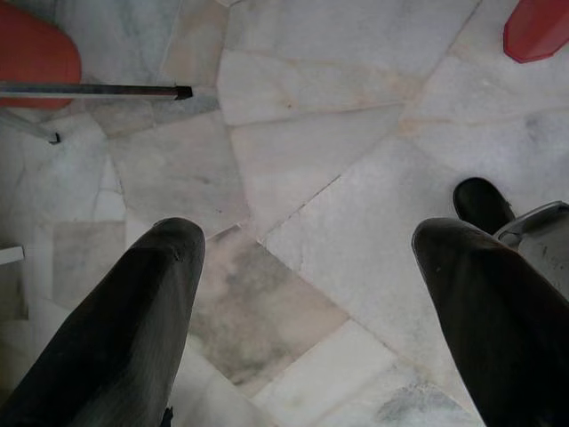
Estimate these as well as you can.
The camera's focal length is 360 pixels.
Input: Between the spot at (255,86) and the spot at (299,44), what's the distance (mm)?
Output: That's roughly 107 millimetres.
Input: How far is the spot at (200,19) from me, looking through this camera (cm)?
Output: Close to 68.2 centimetres.
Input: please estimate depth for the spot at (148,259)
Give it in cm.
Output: Approximately 7.2 centimetres.
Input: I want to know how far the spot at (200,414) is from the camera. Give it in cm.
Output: About 80.5 centimetres from the camera.
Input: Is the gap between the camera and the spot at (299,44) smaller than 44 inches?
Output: Yes.
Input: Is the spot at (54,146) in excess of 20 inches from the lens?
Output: Yes.
